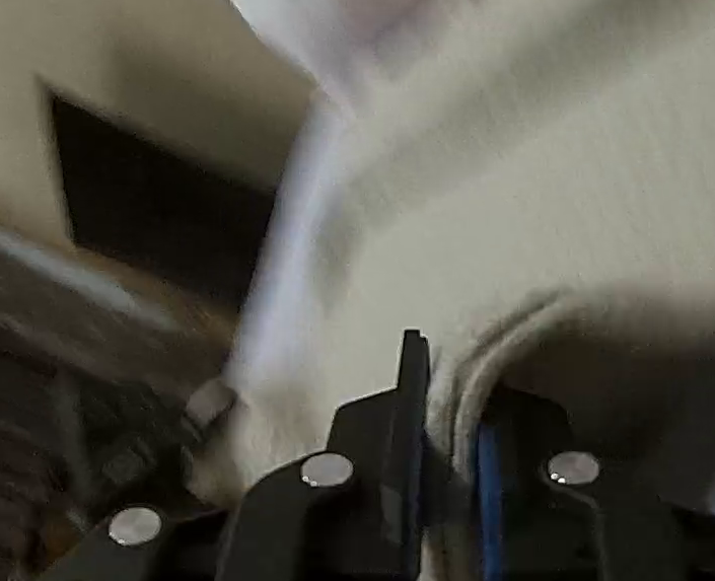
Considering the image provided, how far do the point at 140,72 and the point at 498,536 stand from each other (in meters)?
1.34

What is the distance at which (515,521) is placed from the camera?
3.41 inches

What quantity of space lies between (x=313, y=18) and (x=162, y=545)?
513mm

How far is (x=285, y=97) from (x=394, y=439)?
1167 mm

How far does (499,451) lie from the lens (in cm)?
10.0

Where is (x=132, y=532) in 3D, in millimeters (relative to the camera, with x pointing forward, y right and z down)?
(84, -34, 37)

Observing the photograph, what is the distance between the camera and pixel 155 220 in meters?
1.41

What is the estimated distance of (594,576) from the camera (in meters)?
0.08

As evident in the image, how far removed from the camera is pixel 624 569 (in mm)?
70

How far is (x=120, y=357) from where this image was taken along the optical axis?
345.0 centimetres

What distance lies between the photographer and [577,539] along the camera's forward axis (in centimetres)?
8.2

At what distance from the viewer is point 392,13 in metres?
0.47

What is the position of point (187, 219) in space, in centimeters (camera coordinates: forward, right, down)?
(137.4, -39.0, -15.3)

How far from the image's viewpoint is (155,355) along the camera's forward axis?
3.42 meters

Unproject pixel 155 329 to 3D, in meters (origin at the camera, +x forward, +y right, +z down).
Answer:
(3.353, -1.131, 0.235)
